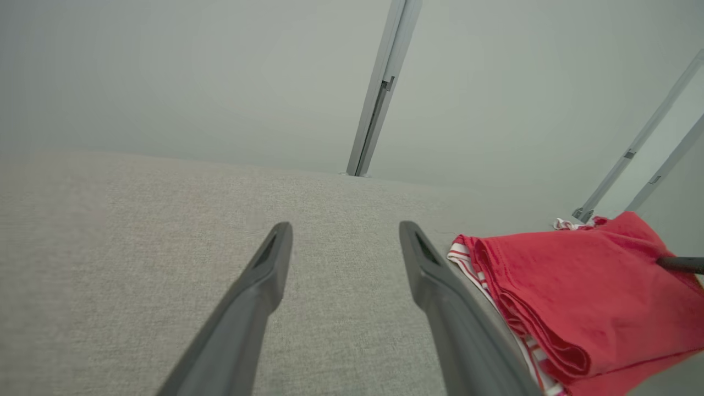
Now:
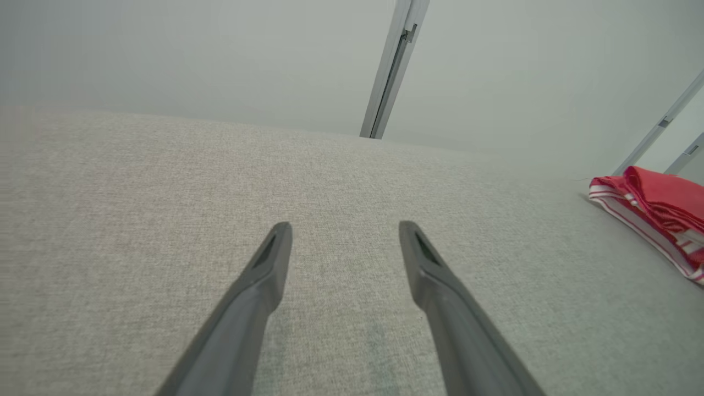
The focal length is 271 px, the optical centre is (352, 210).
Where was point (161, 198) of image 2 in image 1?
[176, 231]
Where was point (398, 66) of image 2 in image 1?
[379, 111]
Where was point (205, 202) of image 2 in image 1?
[209, 234]
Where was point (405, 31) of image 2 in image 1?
[384, 81]
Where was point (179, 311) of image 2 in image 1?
[190, 314]
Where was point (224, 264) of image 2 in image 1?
[224, 281]
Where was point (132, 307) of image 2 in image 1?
[158, 310]
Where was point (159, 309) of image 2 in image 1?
[176, 312]
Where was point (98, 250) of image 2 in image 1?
[130, 270]
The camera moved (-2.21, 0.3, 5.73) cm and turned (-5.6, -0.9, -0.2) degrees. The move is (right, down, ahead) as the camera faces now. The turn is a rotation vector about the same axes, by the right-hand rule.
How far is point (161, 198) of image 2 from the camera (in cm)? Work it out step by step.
In image 1: (176, 231)
Lens distortion: small
With the camera's turn undone = (176, 231) rotated by (5.6, 0.9, 0.2) degrees = (182, 204)
Disparity in x = 182 − 161 = 21 px
Pixels from centre = 182 − 352 = -170 px
Depth = (focal length × move right − pixels from centre × move ahead) / disparity = (271 × (-2.21) − (-170) × 5.73) / 21 = (-598.91 − (-974.1)) / 21 = 375.19 / 21 = 17.9 cm
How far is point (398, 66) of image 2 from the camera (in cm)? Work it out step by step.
In image 1: (379, 111)
Lens distortion: small
With the camera's turn undone = (379, 111) rotated by (5.6, 0.9, 0.2) degrees = (385, 80)
Disparity in y = 80 − 66 = 14 px
Pixels from centre = 80 − 210 = -130 px
Depth = (focal length × move down − pixels from centre × move ahead) / disparity = (271 × 0.3 − (-130) × 5.73) / 14 = (81.3 − (-744.9)) / 14 = 826.2 / 14 = 59.0 cm
